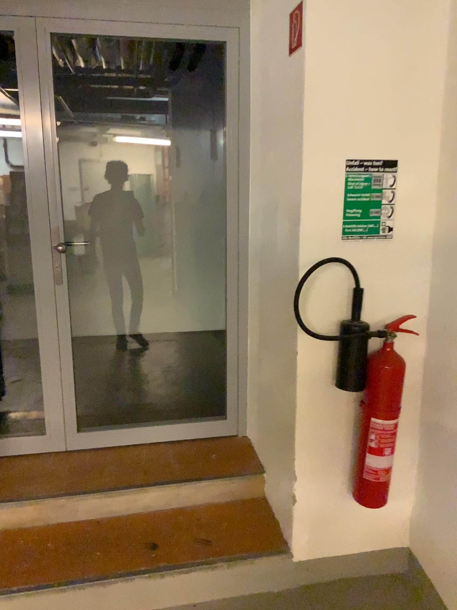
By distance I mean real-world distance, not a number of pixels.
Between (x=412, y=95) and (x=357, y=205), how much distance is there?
424 millimetres

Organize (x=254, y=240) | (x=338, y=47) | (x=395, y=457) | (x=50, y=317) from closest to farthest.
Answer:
(x=338, y=47)
(x=395, y=457)
(x=254, y=240)
(x=50, y=317)

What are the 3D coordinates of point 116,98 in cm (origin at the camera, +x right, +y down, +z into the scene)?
(-95, -172, 437)

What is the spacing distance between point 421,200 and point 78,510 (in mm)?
1912

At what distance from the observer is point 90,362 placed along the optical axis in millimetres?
4219

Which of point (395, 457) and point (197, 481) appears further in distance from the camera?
point (197, 481)

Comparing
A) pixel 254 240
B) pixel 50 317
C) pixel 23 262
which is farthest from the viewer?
pixel 23 262

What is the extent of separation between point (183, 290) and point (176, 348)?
60 cm

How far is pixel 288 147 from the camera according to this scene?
1945mm

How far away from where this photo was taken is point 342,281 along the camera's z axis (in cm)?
188

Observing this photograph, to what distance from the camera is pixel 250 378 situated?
260 cm

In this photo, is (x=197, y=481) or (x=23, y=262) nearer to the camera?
(x=197, y=481)

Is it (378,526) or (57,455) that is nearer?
(378,526)

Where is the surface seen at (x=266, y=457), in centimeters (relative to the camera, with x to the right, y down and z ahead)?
(18, 72, 232)

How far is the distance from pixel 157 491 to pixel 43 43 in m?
2.06

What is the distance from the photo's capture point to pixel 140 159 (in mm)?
4508

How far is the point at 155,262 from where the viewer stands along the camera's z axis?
185 inches

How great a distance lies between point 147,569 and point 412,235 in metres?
1.63

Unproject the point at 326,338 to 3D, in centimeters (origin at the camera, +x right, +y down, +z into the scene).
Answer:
(37, 15, 189)

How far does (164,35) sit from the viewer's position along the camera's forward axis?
2.30 meters

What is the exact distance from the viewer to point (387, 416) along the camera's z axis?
6.08ft

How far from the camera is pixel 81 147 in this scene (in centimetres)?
441

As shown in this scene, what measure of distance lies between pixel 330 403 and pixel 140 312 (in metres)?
3.07
